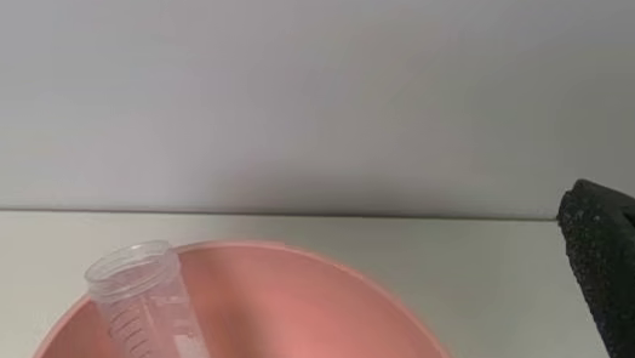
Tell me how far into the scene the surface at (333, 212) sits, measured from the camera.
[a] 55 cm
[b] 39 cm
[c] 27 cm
b
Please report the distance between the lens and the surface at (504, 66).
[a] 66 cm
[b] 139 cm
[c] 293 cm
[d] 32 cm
d
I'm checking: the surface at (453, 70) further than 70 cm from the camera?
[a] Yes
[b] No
b
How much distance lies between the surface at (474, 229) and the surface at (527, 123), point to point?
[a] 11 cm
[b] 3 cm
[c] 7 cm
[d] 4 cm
c
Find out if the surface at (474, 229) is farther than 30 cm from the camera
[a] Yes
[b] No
a
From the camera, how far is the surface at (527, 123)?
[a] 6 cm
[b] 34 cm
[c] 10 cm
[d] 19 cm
b
